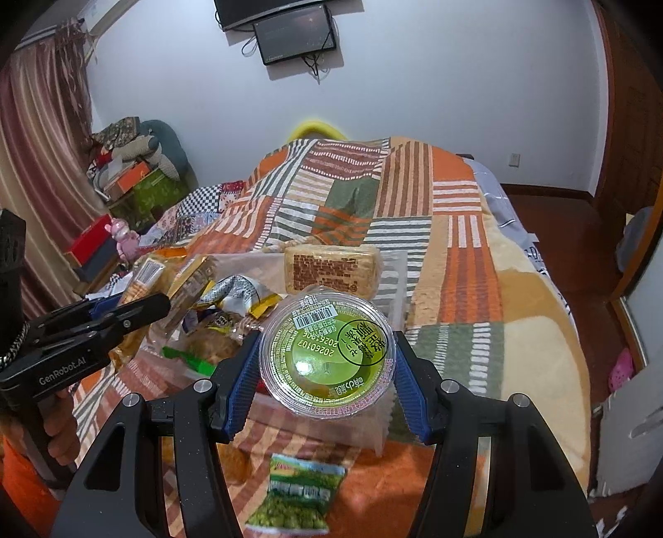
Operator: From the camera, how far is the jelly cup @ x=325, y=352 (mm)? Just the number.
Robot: 98
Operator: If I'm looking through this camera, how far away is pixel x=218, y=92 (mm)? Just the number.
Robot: 1165
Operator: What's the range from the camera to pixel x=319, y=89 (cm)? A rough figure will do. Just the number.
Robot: 114
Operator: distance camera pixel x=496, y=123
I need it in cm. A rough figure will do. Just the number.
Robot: 107
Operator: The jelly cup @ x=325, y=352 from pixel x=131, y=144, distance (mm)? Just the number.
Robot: 1940
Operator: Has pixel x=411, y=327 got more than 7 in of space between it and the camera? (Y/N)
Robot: Y
